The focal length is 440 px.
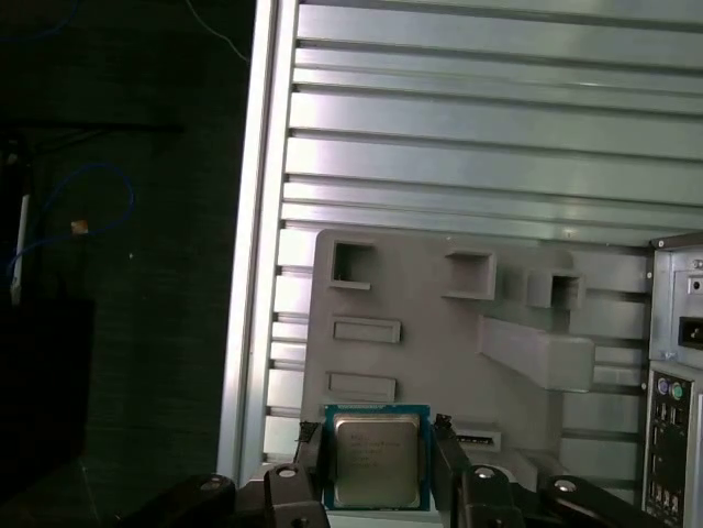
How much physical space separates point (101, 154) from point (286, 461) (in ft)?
3.973

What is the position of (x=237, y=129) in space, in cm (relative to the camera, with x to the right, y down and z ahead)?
(-32.8, -40.2, 124.3)

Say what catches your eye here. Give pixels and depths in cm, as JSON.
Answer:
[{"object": "cpu", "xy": [376, 458], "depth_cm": 14.8}, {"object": "grey fixture plate", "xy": [439, 356], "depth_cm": 36.2}]

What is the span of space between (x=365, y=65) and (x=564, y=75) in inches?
6.87

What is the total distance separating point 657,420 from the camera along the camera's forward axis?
34.4 centimetres

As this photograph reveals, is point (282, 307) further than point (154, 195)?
No

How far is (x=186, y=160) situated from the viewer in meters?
1.244

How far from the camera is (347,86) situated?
379 mm

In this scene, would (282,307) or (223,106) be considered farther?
(223,106)

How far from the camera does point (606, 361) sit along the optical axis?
14.50 inches

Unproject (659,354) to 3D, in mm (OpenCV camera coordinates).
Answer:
(255, 71, 355)

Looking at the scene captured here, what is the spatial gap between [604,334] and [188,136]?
119.7 cm

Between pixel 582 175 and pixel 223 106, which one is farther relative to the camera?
pixel 223 106

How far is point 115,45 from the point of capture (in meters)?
1.259

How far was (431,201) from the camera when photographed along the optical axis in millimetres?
374

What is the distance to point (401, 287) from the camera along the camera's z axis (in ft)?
1.196

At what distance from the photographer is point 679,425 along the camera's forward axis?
1.053ft

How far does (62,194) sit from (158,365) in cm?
56.9
